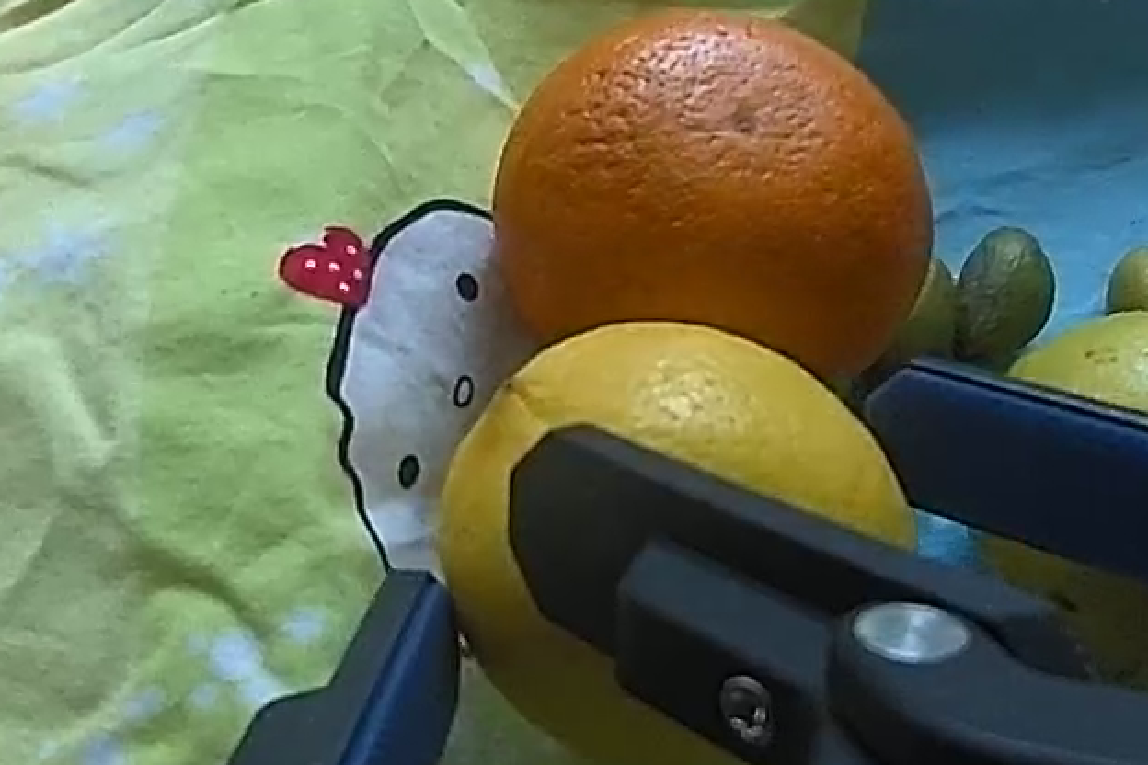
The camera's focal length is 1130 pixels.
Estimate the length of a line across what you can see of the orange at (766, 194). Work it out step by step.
True span ≈ 6.1 cm
Opposite edges: (502, 159), (932, 216)
Span in pixels = √((932 - 502)² + (216 - 159)²) = 434 px
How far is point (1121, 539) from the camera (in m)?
0.12
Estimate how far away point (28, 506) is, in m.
0.13
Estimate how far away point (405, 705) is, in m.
0.09
